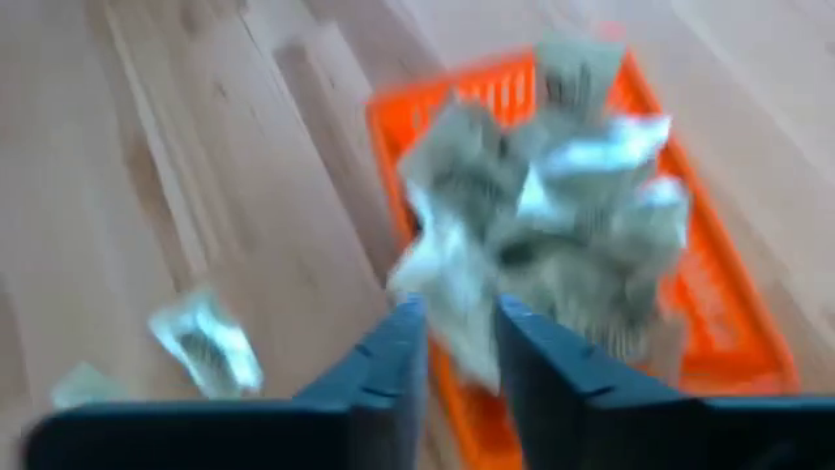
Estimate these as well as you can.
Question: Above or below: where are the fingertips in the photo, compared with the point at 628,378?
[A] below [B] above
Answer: [B]

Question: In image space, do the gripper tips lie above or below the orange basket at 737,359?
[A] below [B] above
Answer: [B]

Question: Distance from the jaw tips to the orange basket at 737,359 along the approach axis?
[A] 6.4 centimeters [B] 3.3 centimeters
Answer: [B]

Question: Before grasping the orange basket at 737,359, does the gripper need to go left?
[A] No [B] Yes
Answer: [A]

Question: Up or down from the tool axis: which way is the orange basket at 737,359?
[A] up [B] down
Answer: [B]

